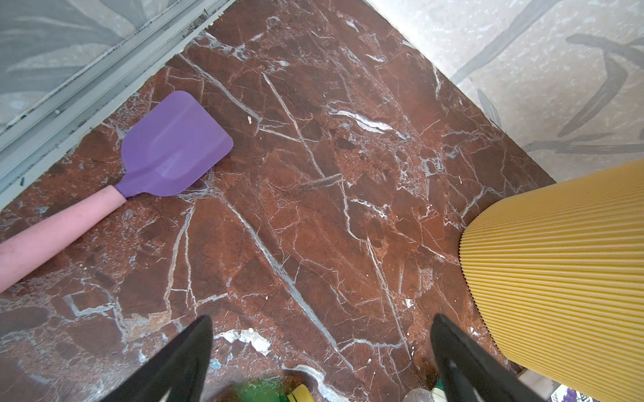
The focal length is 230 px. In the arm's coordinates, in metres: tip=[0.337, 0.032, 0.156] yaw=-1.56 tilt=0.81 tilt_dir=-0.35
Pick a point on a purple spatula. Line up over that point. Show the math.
Purple spatula: at (177, 141)
Spot straight below the gripper: (267, 294)
Gap right in the picture ≈ -0.092 m
Gap up in the picture ≈ 0.130 m
Picture right, in the arm's axes = (cos(yaw), sin(yaw)) = (cos(-1.56), sin(-1.56)) = (0.011, -1.000)
Picture up, in the arm's axes = (-sin(yaw), cos(yaw)) = (1.000, 0.011)
Move = gap right × picture right + gap up × picture up = -0.092 × (0.011, -1.000) + 0.130 × (1.000, 0.011) = (0.129, 0.093) m
Target = tip + move = (0.337, 0.032) + (0.129, 0.093) = (0.466, 0.125) m
Length of the move = √(0.129² + 0.093²) = 0.159 m
Lined up already (within 0.02 m)? 0.159 ≥ 0.02, so no
